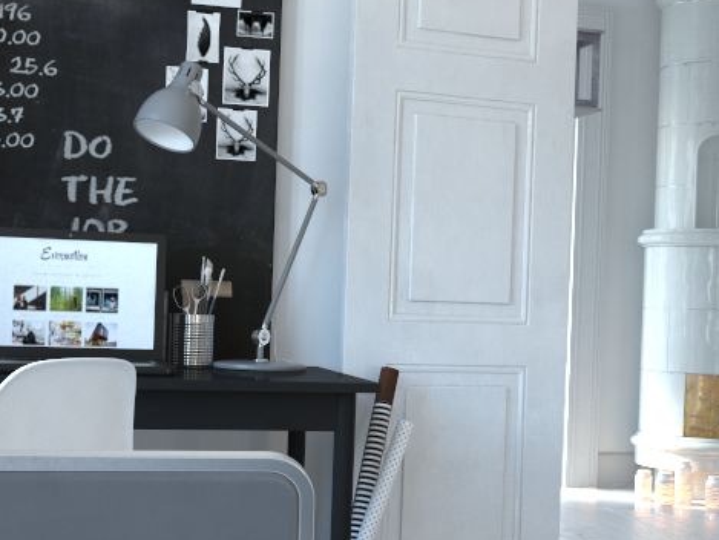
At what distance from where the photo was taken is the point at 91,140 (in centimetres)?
348

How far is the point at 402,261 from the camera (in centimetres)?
358

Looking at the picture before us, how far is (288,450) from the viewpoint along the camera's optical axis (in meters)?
3.44

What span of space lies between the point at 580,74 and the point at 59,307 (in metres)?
2.82

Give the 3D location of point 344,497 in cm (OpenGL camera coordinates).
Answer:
(-3, -49, -293)

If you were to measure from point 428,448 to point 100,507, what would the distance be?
2.47 meters

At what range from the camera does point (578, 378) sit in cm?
704

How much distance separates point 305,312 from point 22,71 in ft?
3.14

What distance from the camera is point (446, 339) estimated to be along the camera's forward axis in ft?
11.9

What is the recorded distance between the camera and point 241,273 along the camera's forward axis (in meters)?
3.56

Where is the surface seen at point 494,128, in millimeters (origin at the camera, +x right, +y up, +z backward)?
(365, 383, -3679)

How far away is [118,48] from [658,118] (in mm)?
4137

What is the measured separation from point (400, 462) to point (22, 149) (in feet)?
4.03

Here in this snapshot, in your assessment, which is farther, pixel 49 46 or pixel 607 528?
pixel 607 528

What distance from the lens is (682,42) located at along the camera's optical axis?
22.4 feet

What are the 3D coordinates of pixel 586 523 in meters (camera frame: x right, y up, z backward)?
(0.98, -1.10, -5.85)

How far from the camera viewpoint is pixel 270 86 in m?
3.59

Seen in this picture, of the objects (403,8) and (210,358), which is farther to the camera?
(403,8)

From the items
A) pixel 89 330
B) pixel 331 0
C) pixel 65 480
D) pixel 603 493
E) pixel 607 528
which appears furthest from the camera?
pixel 603 493

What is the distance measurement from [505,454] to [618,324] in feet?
11.8

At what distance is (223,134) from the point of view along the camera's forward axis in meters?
3.56

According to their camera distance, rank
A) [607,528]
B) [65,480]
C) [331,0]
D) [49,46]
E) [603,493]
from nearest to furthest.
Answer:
[65,480] → [49,46] → [331,0] → [607,528] → [603,493]

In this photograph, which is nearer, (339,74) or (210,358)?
(210,358)
